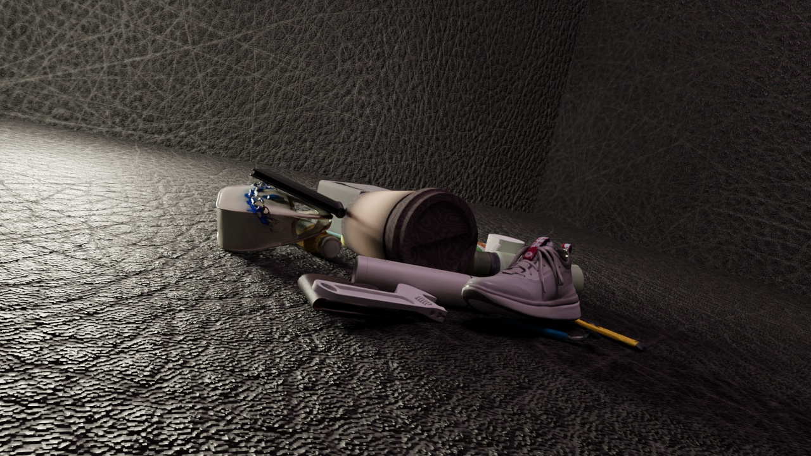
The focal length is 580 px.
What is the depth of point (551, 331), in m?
0.842
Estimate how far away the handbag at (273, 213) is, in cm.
101.9
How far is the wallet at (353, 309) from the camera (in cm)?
78.3
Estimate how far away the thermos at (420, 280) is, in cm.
90.0
